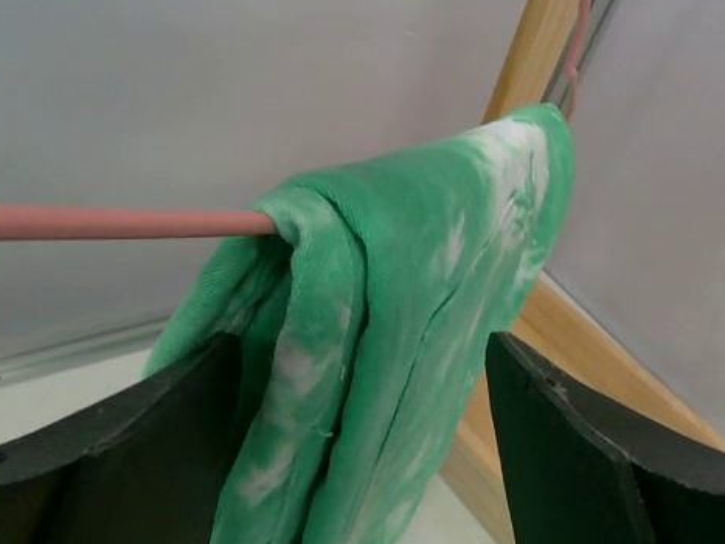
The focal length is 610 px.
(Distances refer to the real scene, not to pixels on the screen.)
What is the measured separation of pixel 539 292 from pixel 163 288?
39.9 cm

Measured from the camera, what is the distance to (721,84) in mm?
586

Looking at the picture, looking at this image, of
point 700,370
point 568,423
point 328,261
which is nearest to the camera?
point 568,423

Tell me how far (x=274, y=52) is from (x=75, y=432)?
46.7cm

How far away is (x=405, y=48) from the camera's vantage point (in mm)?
578

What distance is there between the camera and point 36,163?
462 mm

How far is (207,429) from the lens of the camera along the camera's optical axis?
122mm

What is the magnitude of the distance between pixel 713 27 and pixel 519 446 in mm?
623

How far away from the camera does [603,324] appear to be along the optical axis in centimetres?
75.2

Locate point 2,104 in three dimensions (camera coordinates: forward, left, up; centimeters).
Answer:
(42.0, 24.8, 11.5)

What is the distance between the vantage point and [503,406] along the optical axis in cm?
13.3

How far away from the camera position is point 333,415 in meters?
0.14

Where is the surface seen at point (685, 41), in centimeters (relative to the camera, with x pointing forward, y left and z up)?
(60.5, -33.0, 23.6)

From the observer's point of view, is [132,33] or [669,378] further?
[669,378]

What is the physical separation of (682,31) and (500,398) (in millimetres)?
619

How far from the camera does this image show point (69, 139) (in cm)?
46.2

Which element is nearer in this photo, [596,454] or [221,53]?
[596,454]

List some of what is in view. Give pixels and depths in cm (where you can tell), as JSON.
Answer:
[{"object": "hanger", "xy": [67, 219]}, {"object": "trousers", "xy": [378, 289], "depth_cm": 13.8}]
